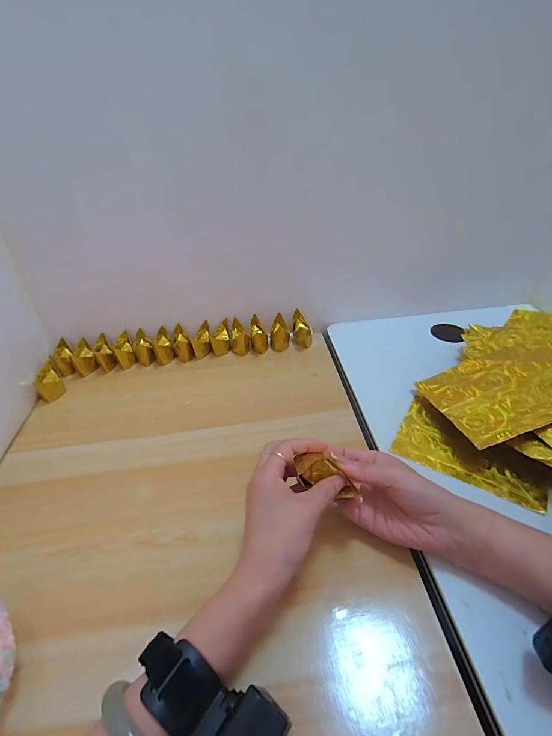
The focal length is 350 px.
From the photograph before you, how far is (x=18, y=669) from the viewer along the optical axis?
0.878ft

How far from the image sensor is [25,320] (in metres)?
0.558

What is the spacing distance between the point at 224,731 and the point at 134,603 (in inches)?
5.03

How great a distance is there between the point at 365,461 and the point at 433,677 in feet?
0.528

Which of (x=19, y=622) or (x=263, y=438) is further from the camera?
(x=263, y=438)

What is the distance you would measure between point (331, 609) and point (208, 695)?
12.1 centimetres

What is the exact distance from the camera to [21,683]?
262 millimetres

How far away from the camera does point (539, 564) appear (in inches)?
10.01

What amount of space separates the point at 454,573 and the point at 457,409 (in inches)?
7.05

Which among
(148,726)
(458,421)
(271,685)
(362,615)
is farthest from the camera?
(458,421)

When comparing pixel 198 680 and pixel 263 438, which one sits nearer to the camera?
pixel 198 680

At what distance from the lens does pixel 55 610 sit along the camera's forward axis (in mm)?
297

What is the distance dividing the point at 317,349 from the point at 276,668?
42.0 cm

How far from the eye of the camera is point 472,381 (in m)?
0.434

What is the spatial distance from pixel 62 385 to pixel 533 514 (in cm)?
62.7

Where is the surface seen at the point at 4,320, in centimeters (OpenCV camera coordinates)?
(-41.4, -7.3, 52.9)

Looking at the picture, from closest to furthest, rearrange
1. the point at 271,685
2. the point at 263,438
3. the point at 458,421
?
1. the point at 271,685
2. the point at 458,421
3. the point at 263,438

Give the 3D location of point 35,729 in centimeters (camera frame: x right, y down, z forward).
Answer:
(-16.8, 25.3, 24.3)

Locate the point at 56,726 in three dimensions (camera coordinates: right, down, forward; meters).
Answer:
(-0.153, 0.250, 0.242)

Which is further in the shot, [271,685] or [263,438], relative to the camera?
[263,438]

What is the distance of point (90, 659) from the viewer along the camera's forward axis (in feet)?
0.881

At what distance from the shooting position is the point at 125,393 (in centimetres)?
54.5

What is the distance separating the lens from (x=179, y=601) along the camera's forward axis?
0.294m
